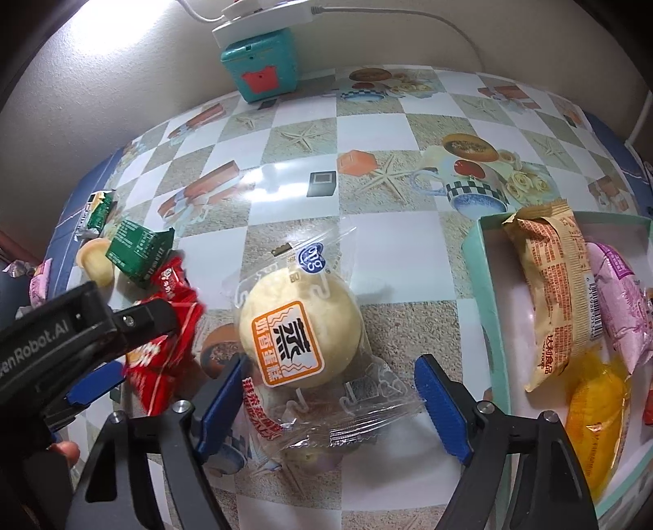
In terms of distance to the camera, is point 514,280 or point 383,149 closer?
point 514,280

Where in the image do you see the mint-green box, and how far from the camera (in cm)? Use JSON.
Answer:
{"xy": [490, 318], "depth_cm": 10.4}

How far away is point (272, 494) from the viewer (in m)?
0.107

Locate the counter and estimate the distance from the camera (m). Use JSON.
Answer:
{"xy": [367, 253], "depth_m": 0.148}

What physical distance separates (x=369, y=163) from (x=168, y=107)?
1.234 feet

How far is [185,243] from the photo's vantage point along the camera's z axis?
0.579ft

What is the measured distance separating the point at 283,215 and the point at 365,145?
91 millimetres

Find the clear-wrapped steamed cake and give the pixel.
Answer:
(300, 338)

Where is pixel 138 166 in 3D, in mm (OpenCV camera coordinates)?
(-277, -176, 252)

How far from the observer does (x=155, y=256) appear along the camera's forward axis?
0.525ft

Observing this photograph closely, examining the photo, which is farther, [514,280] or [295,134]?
[295,134]

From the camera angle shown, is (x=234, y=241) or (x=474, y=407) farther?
(x=234, y=241)

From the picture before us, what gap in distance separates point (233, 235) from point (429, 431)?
0.582 feet

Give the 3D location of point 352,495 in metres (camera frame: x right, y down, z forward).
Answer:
(0.012, 0.114, 0.102)

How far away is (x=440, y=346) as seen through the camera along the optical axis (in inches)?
4.88

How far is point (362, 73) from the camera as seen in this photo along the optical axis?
23.4cm

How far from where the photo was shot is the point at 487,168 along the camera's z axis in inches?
6.21

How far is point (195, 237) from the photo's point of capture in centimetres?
17.6

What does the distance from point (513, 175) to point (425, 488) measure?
0.765ft

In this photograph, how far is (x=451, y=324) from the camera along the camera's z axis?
0.416 ft
